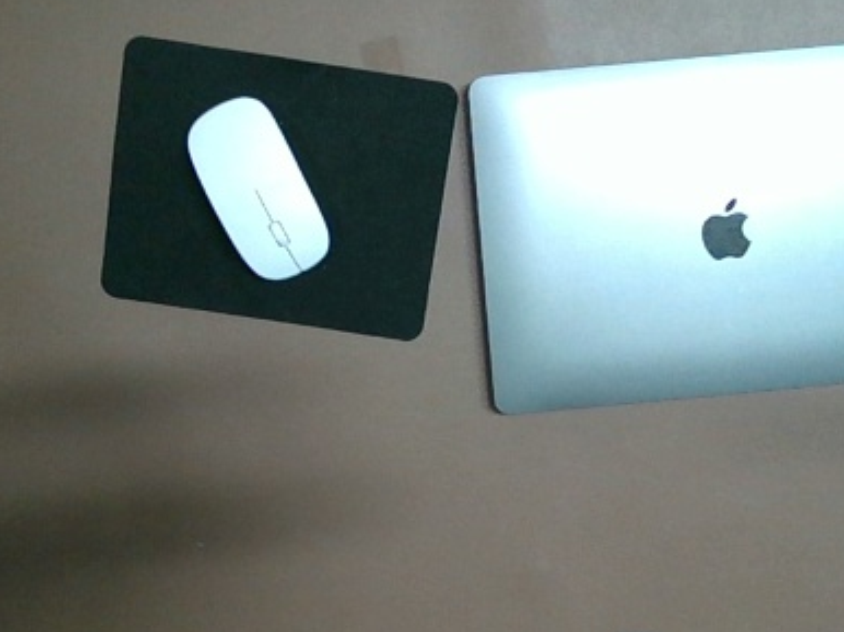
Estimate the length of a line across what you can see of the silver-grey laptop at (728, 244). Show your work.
Actual size ≈ 20.8 cm
Endpoints: (712, 58), (741, 390)
Apparent size = √((741 − 712)² + (390 − 58)²) = 333 px
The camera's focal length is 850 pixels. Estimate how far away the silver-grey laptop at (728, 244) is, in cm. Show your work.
Depth = focal length × actual size / apparent size = 850 × 20.8 / 333 = 53.1 cm
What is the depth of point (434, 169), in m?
0.53
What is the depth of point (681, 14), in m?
0.51
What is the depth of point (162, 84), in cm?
51.7
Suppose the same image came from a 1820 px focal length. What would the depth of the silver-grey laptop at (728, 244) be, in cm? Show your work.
Depth = focal length × actual size / apparent size = 1820 × 20.8 / 333 = 113.7 cm
